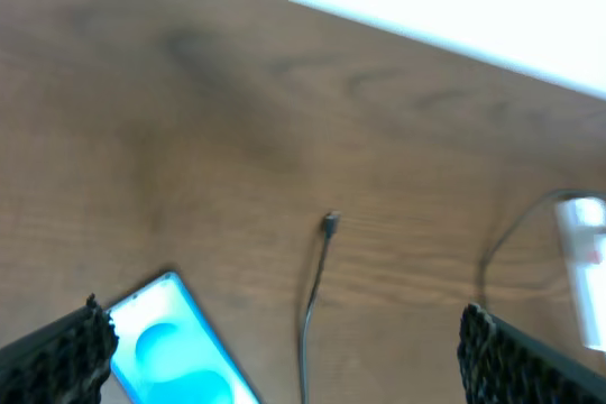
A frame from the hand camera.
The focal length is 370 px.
Would you say the phone located at (174, 368) is left or right of the gripper?
1. right 2. left

2.

The phone located at (174, 368) — how far ahead of the fingertips along the approach axis?
1. 2.9 cm 2. 6.2 cm 3. 13.0 cm

3.

